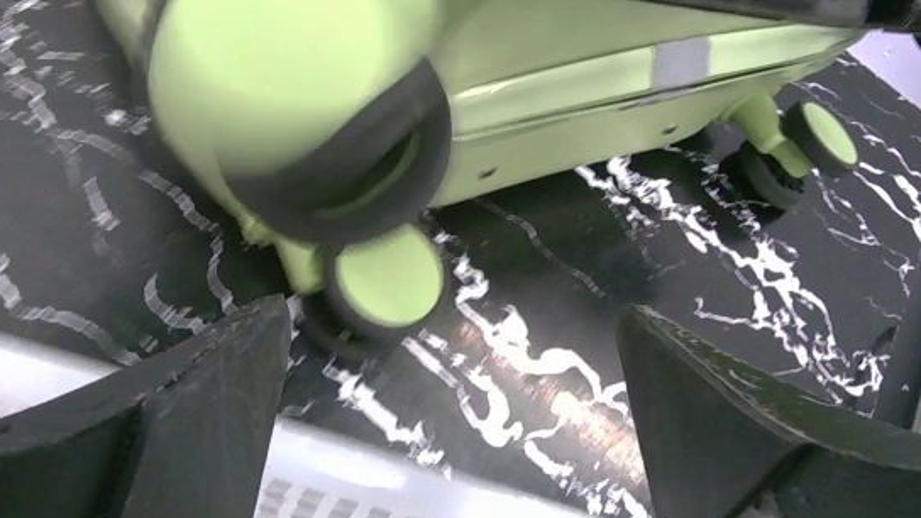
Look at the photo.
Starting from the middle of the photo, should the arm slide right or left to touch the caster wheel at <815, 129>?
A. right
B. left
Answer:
A. right
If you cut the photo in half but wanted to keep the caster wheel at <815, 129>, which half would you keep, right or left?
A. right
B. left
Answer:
A. right
